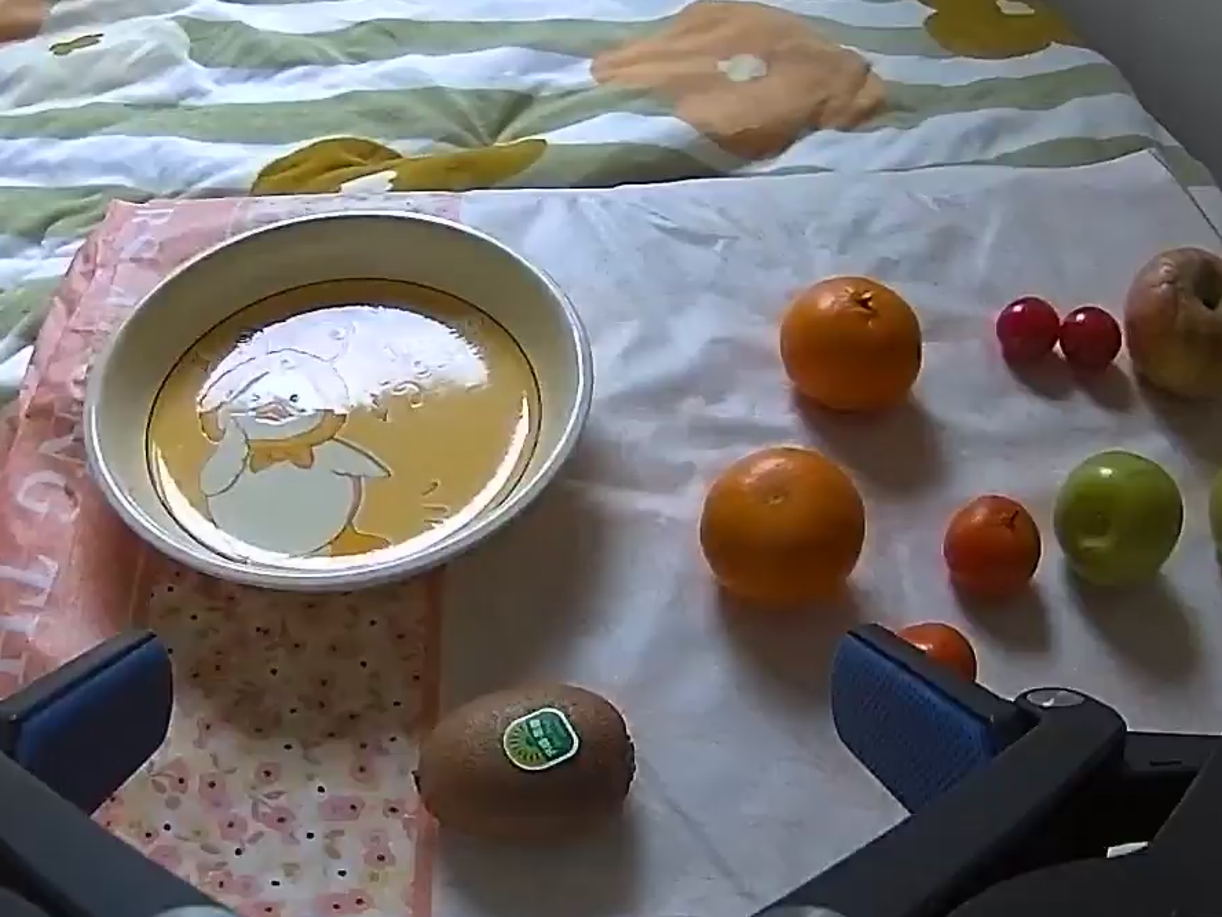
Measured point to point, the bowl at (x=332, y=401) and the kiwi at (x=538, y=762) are 18.8 cm apart.
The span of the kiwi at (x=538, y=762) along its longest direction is 6.4 cm.
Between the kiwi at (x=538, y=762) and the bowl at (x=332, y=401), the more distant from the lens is the bowl.
